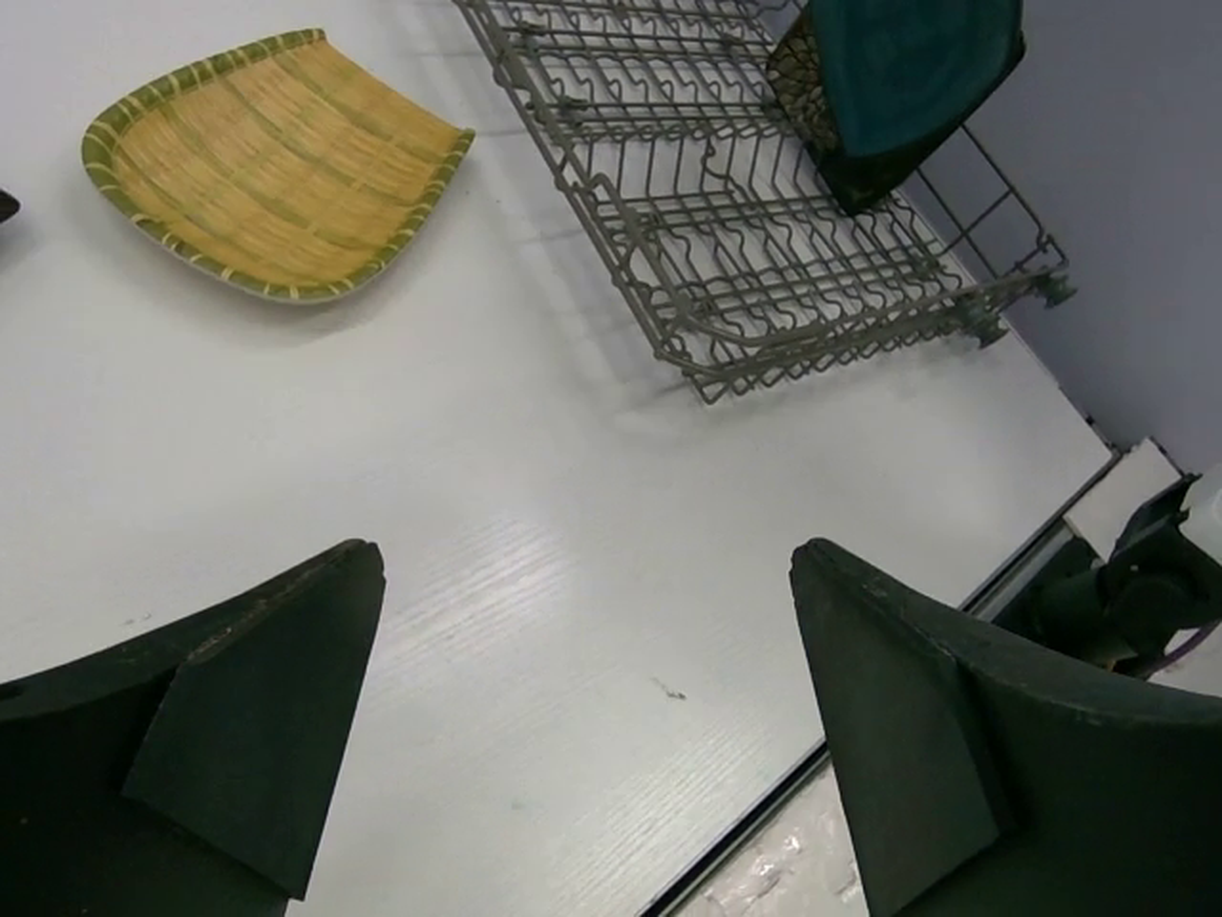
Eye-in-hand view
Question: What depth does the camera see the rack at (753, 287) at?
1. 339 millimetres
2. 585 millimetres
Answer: 2

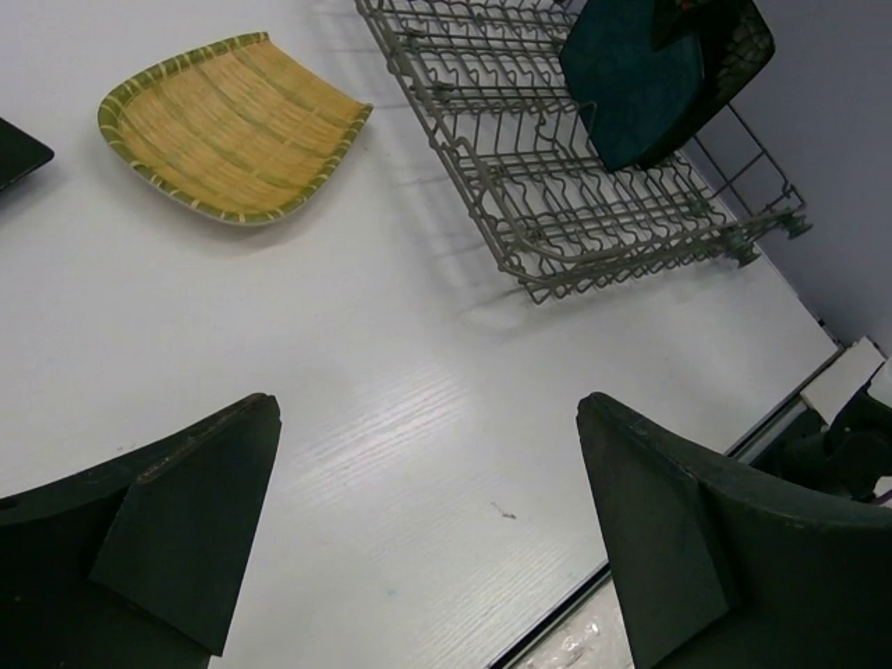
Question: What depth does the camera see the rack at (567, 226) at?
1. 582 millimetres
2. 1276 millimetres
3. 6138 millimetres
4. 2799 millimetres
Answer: 1

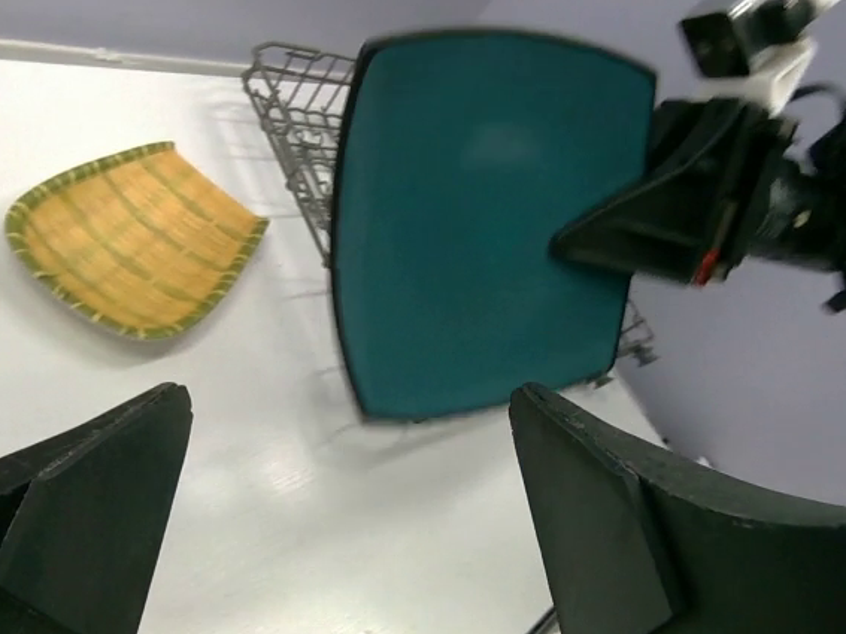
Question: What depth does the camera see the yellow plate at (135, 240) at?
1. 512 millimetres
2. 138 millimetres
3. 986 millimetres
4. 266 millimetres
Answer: 1

